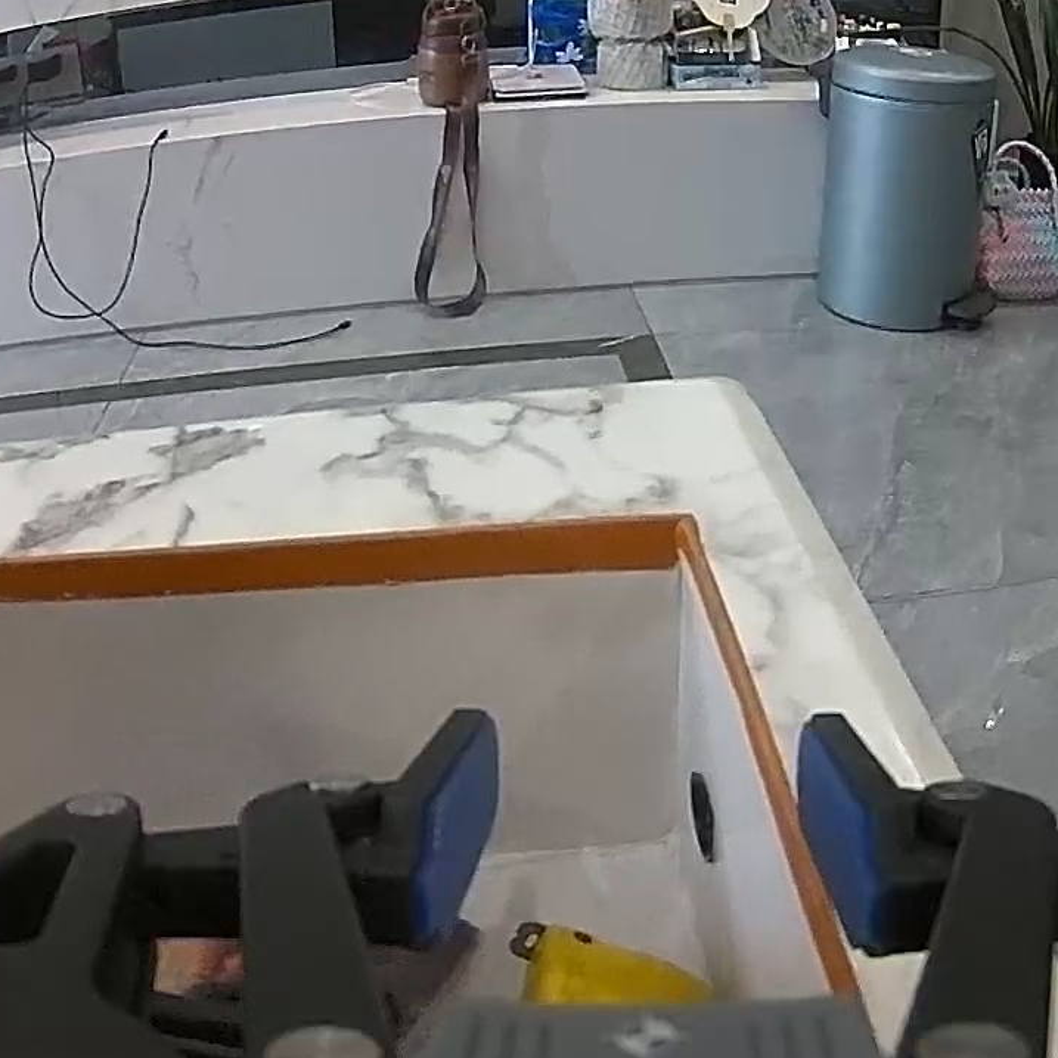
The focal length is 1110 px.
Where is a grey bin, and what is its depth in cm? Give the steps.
Pixel: (902, 176)
Edges: (825, 179), (979, 196)
Apparent span = √((979 - 825)² + (196 - 179)²) = 155 px
Real span ≈ 23.2 cm
Depth = focal length × real span / apparent span = 1110 × 23.2 / 155 = 166.1 cm
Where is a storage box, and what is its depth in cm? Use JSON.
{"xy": [196, 682], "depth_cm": 25.9}
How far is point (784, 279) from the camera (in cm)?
180.7
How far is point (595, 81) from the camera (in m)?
1.721
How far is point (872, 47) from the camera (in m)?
1.564
